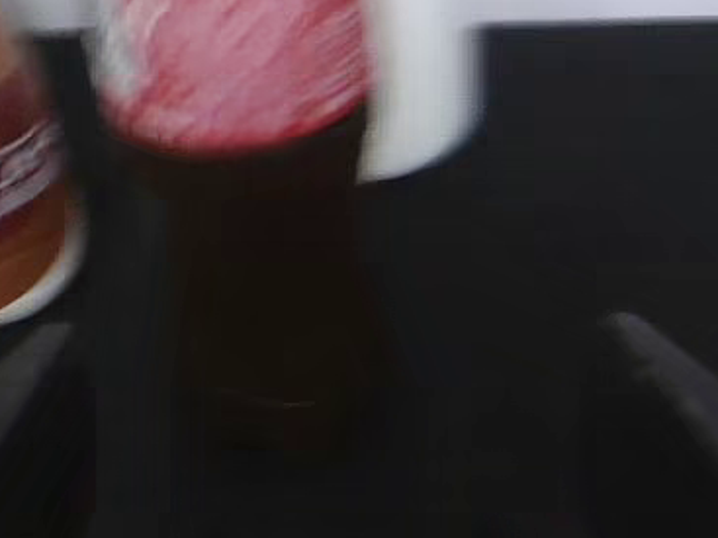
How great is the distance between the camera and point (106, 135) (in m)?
0.489

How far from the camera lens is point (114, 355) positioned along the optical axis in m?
0.367

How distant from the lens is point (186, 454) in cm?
32.8

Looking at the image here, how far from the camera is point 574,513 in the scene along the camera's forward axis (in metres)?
0.299

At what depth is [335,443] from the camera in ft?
1.072

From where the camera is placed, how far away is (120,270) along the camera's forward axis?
0.404 meters

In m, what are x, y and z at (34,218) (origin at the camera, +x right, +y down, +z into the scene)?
(-0.123, -0.019, 0.364)

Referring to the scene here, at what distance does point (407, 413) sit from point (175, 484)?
0.264 ft

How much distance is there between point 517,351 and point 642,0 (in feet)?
0.901

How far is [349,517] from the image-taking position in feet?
1.000

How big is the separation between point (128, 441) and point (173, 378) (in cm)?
3.0

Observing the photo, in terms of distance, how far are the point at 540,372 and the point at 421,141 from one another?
14.0 cm

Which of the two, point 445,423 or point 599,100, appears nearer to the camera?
point 445,423

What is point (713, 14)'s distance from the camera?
0.532 metres

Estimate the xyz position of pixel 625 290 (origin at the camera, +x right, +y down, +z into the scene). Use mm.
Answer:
(102, 8, 371)

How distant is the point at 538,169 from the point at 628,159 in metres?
0.041

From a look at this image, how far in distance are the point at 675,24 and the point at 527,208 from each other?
0.621 feet

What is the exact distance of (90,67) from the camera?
548 millimetres

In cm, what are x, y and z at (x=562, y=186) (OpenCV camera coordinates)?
(9.0, -3.6, 42.3)

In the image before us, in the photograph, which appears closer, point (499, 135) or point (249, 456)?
point (249, 456)

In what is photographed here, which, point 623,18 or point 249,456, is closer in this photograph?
point 249,456
